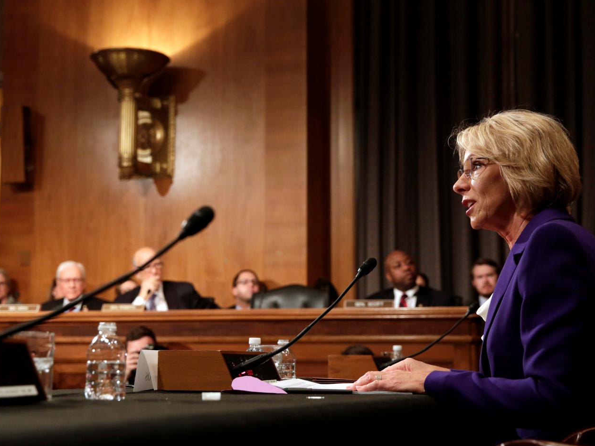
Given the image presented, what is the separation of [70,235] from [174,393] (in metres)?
6.70

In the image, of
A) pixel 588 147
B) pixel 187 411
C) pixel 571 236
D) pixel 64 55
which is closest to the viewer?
pixel 187 411

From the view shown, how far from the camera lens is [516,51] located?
728 centimetres

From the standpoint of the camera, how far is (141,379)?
1.81 meters

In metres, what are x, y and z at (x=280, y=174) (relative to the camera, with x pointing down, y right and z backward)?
(-0.44, -0.15, -7.44)

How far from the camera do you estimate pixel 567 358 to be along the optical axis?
5.10 ft

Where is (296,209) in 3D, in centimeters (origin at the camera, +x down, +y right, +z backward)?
(-12, -1, -736)

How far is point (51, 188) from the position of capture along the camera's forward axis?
8175 mm

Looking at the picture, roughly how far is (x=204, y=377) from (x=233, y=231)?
5804mm

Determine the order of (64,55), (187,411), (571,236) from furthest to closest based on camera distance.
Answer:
(64,55)
(571,236)
(187,411)

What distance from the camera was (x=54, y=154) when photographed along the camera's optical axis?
8.21 metres

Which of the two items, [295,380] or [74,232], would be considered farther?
[74,232]

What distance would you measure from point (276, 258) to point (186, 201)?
107 centimetres

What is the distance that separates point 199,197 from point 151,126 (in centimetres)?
82

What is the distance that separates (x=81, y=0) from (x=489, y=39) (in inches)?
160

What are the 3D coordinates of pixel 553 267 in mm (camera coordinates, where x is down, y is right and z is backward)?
(88, 506, -1633)

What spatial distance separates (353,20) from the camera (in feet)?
25.3

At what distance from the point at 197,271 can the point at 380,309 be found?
317 cm

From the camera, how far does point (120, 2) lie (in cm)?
819

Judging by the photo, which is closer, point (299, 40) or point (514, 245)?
point (514, 245)

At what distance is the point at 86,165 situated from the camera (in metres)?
8.09

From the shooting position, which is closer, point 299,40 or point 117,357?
point 117,357

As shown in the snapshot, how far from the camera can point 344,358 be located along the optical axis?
3199 millimetres
